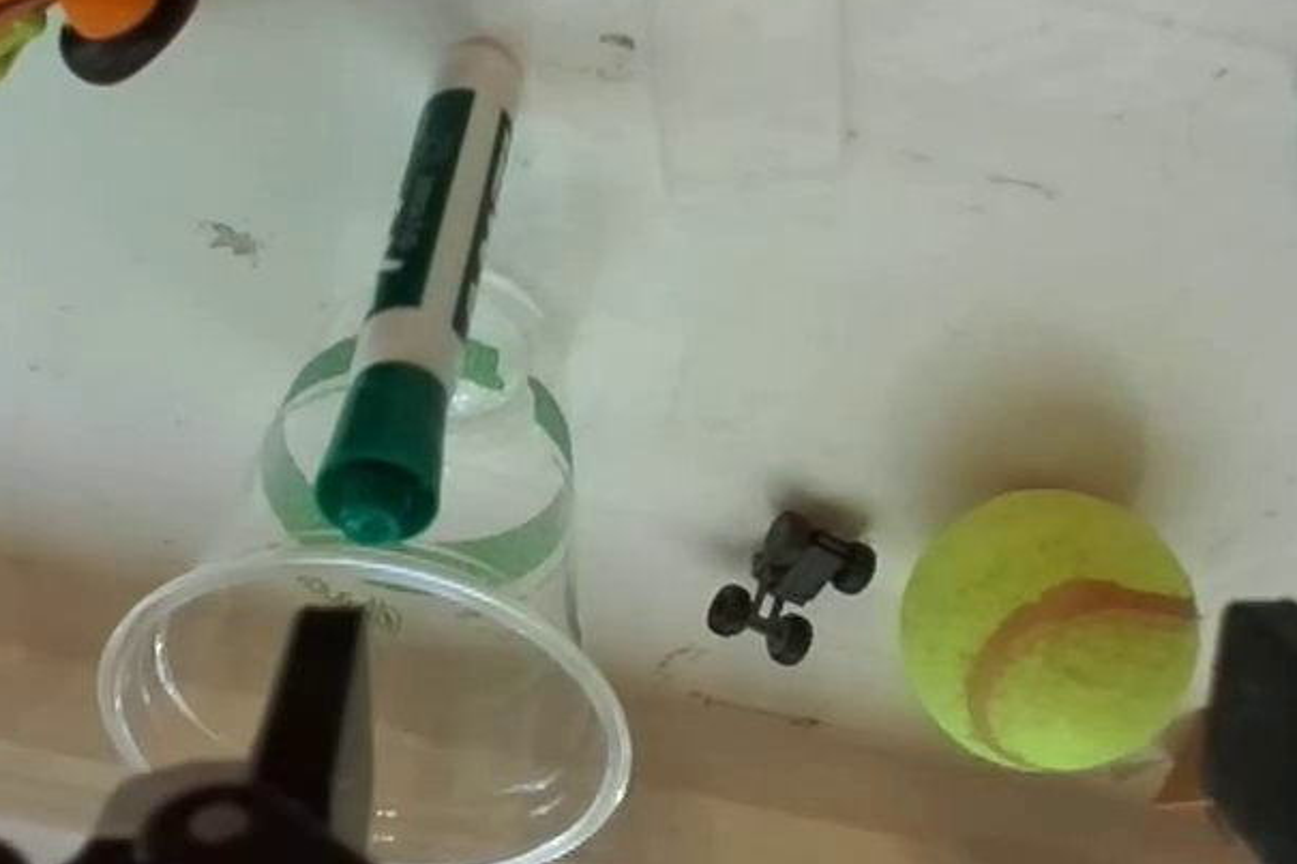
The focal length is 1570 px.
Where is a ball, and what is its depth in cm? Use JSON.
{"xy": [1049, 629], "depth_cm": 32.4}
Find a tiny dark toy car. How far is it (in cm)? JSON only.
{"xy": [787, 586], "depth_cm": 37.8}
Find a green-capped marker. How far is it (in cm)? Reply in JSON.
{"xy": [421, 288], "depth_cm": 24.8}
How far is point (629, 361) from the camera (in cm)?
35.2
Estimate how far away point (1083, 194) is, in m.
0.309
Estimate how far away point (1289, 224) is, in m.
0.308
